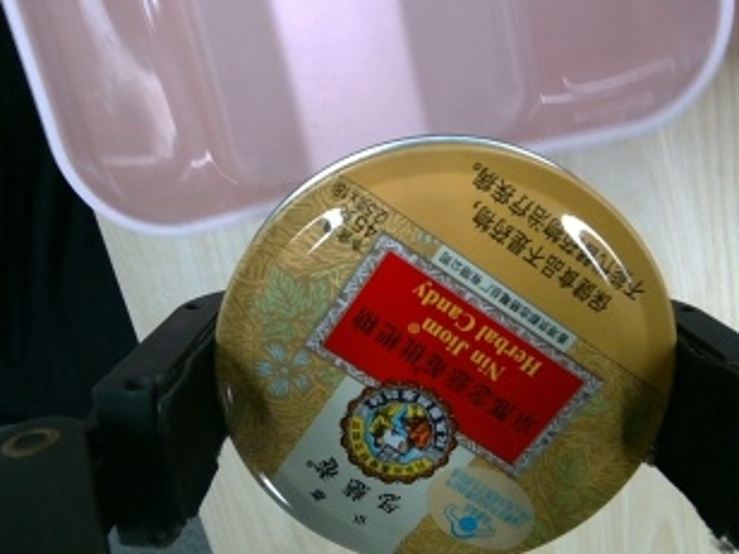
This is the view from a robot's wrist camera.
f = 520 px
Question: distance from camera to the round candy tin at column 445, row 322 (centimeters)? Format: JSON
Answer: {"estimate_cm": 6.9}

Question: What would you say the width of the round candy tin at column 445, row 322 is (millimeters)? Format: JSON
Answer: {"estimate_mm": 62}

